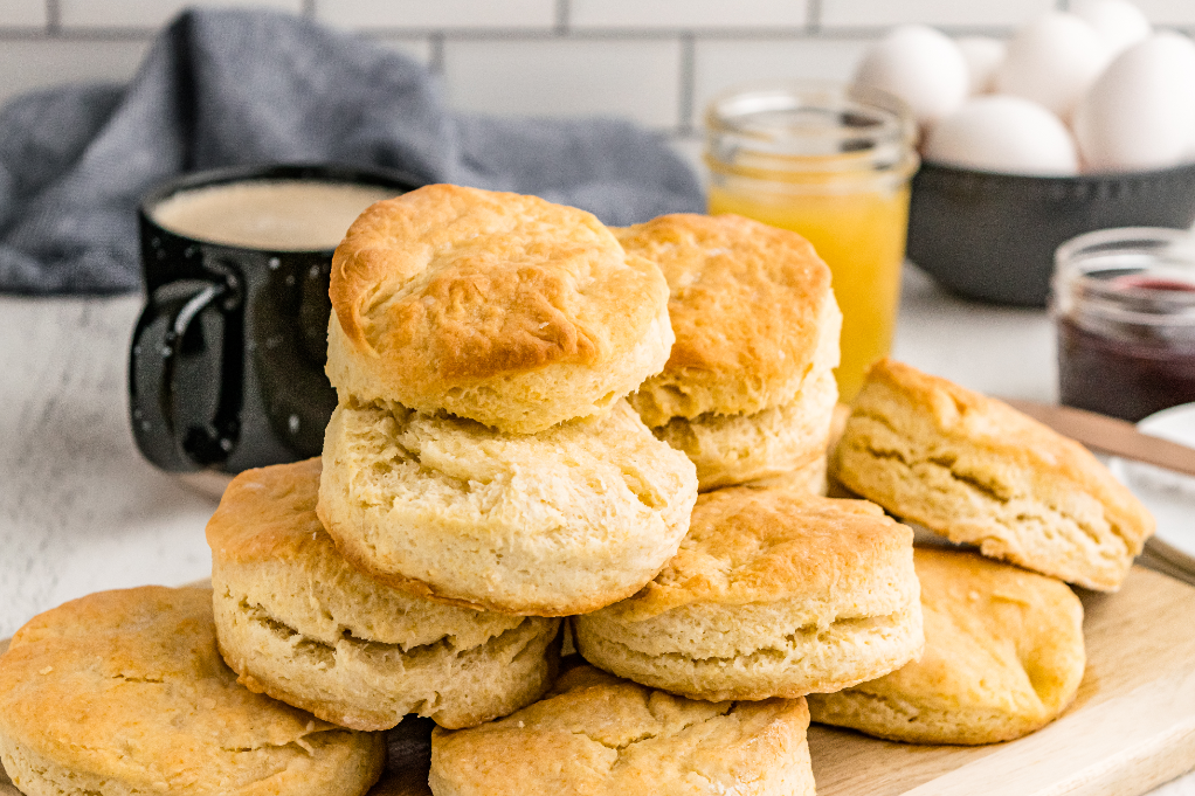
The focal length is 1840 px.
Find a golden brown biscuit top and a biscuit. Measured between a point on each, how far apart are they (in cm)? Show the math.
Golden brown biscuit top: pixel (488, 285), depth ≈ 39.4 cm
Biscuit: pixel (504, 509), depth ≈ 37.3 cm
Offset in the image plane ≈ 4.6 cm
Depth offset = 39.4 - 37.3 = 2.1 cm
Distance = sqrt(offset in the image plane^2 + depth offset^2) = sqrt(4.6^2 + 2.1^2) = 5.1 cm
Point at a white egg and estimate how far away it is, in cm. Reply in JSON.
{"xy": [1002, 139], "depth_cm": 64.5}
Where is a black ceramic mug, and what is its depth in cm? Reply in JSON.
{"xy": [234, 334], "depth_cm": 49.4}
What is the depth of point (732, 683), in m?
0.399
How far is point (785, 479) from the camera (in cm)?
43.4
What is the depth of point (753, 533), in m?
0.409
